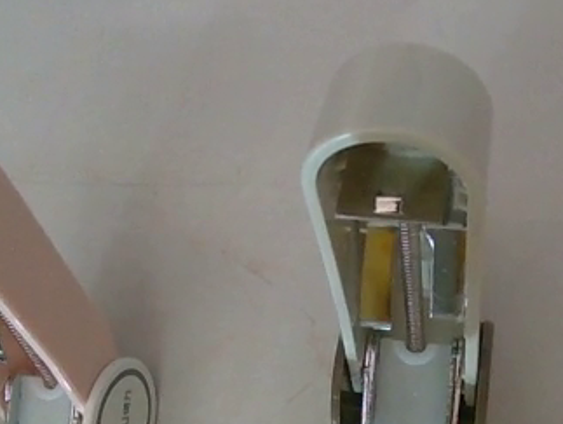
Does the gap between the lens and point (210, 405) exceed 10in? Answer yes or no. No
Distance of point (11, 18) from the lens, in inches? 7.1in
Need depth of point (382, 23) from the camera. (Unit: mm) 152mm
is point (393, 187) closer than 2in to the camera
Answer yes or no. No
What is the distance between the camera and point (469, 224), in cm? 8.0cm
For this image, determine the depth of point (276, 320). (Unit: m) 0.148m
